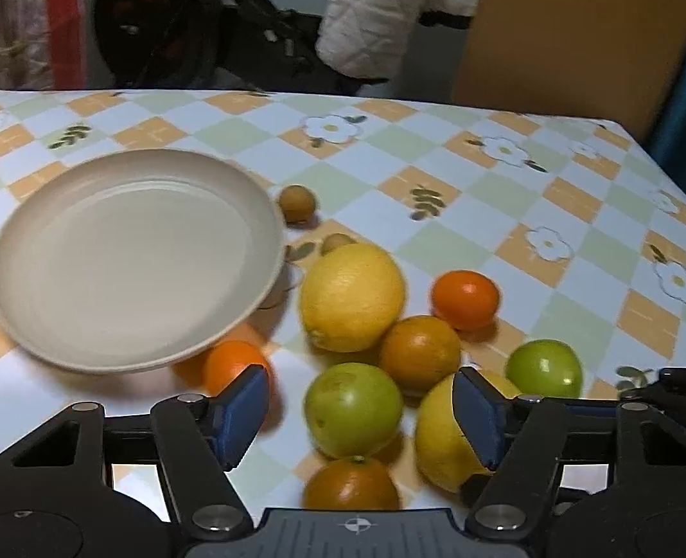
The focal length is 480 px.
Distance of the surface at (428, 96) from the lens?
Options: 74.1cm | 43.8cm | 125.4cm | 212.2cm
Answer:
125.4cm
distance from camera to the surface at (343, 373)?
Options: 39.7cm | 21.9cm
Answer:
21.9cm
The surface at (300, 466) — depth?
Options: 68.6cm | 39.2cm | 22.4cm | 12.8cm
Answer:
22.4cm
